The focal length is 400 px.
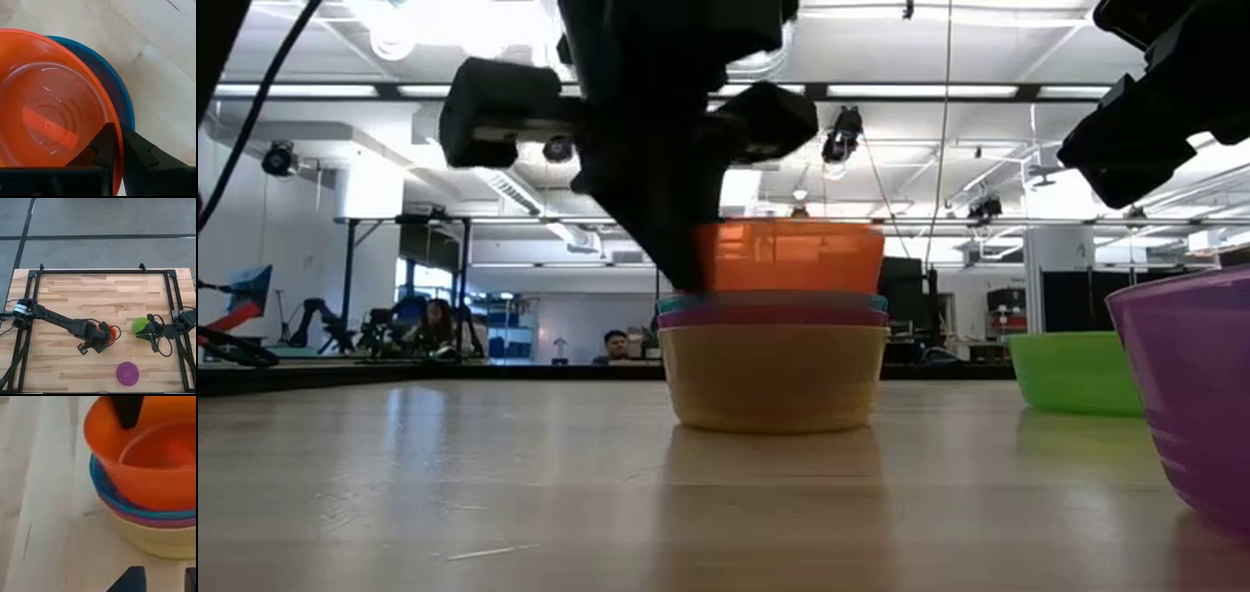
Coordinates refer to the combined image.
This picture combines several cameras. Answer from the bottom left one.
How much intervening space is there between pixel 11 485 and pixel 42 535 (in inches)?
3.05

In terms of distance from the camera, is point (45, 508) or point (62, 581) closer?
point (62, 581)

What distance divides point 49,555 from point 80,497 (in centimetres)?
6.1

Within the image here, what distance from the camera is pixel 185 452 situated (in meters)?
0.268

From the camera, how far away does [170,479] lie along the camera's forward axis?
20.4 centimetres

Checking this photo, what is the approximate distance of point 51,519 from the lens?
0.332 meters

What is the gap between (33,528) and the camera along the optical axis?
330 millimetres

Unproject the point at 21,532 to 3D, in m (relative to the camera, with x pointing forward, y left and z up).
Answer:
(0.330, 0.061, -0.031)

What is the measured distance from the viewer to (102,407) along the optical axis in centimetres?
26.6

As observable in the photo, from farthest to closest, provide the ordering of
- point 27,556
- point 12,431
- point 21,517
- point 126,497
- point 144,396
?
point 12,431 → point 21,517 → point 27,556 → point 144,396 → point 126,497

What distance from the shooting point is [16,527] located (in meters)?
0.336

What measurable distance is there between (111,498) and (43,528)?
3.84 inches

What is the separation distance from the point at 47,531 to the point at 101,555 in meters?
0.055

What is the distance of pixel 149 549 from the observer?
0.265 meters

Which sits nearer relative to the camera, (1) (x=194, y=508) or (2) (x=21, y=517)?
(1) (x=194, y=508)

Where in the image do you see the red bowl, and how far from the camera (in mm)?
(183, 425), 286 mm

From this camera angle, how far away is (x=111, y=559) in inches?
11.34

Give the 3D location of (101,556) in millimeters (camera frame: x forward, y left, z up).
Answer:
(291, -3, -46)
